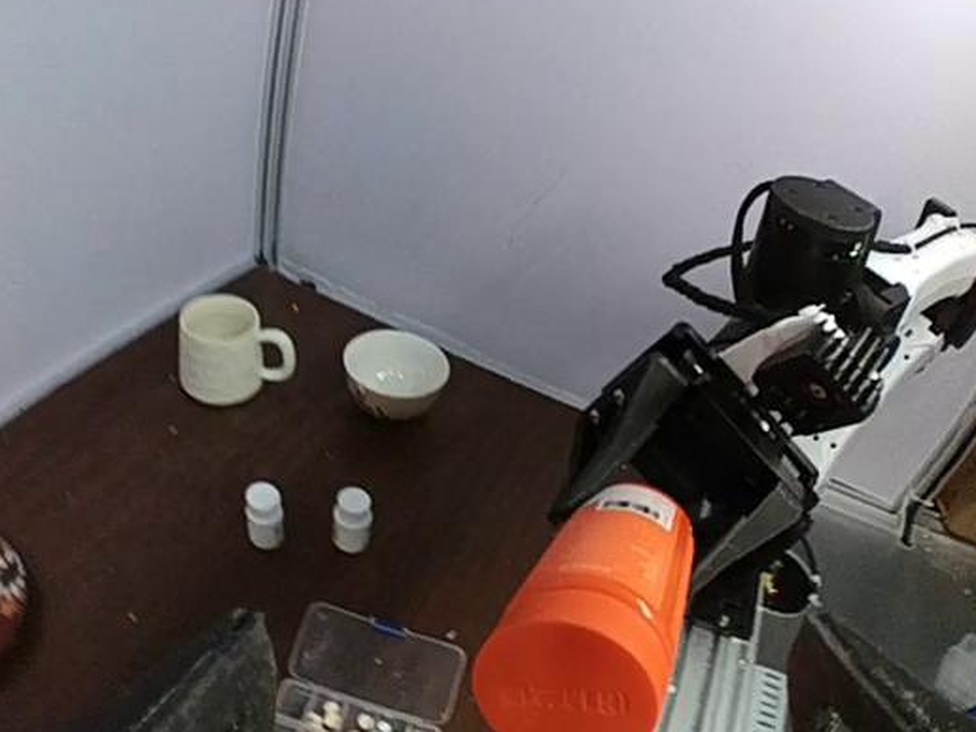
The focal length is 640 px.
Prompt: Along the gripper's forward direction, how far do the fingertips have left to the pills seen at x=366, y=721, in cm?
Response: 18.5 cm

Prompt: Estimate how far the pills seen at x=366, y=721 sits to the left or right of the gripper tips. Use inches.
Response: 4.9 in to the left

